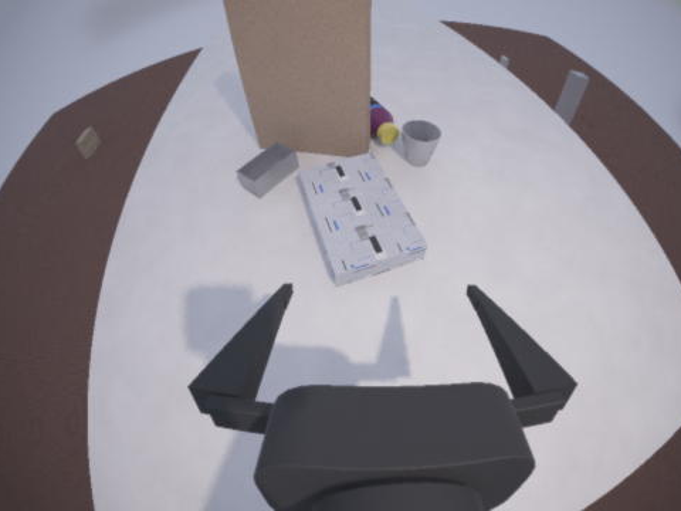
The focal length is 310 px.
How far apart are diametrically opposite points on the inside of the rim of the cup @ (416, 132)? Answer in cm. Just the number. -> 5.1
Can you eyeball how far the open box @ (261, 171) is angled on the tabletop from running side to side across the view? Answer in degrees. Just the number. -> 50
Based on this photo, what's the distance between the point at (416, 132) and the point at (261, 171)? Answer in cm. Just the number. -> 22.4
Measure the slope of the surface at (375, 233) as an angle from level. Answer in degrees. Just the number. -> 0
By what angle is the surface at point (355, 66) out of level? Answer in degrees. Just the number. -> 90
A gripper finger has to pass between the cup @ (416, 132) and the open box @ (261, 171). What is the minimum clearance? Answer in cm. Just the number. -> 14.1
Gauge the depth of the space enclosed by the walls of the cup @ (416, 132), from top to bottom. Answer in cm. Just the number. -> 4.7
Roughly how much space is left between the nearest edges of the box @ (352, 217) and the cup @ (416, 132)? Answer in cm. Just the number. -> 4.5
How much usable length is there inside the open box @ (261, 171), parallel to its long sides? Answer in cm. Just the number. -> 7.1
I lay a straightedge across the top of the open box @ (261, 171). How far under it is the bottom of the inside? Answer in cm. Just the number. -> 2.9
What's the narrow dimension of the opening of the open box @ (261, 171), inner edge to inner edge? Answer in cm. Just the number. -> 3.7
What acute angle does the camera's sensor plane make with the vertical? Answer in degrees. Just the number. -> 57
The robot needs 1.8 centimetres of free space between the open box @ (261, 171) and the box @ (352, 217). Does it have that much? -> yep
